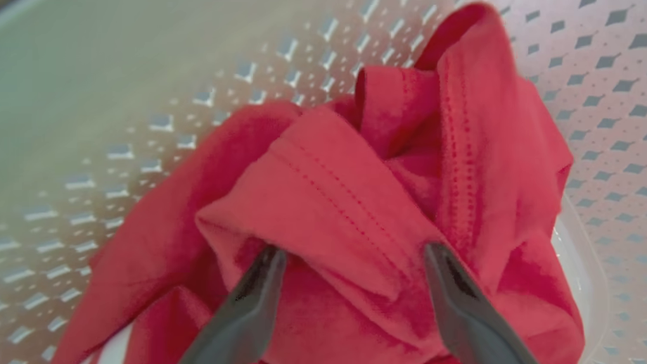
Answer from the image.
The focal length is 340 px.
lens-to-pixel (55, 124) distance: 8 cm
lens-to-pixel (532, 33) distance: 14 cm
lens-to-pixel (626, 9) distance: 11 cm
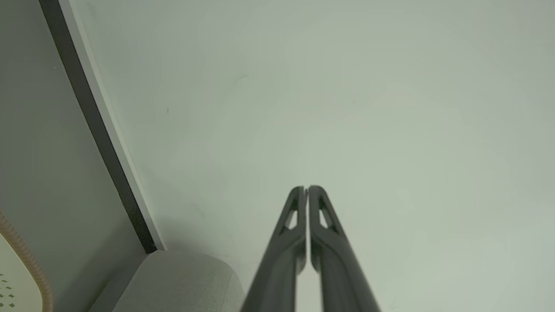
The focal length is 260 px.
lens-to-pixel (494, 75) distance: 52 cm
lens-to-pixel (116, 20) distance: 54 cm
lens-to-pixel (543, 135) distance: 56 cm
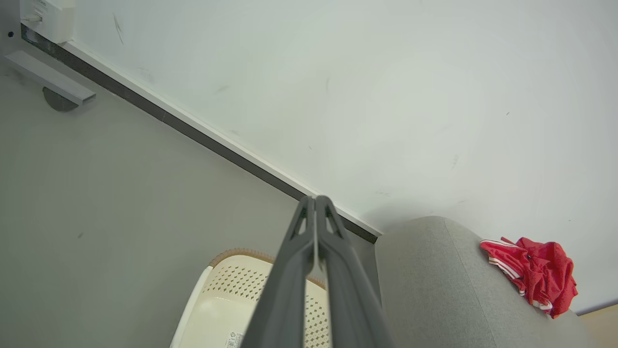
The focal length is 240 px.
lens-to-pixel (228, 262) distance: 42 cm
lens-to-pixel (570, 196) distance: 72 cm
lens-to-pixel (499, 102) distance: 57 cm
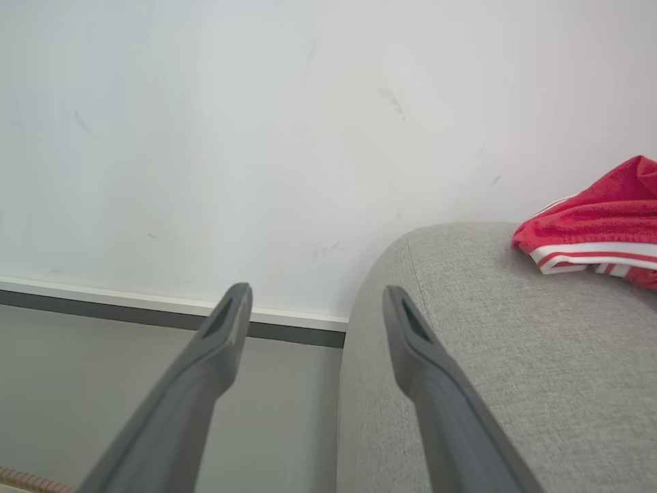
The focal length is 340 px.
lens-to-pixel (161, 222) distance: 53 cm
lens-to-pixel (59, 463) distance: 38 cm
lens-to-pixel (372, 31) distance: 40 cm
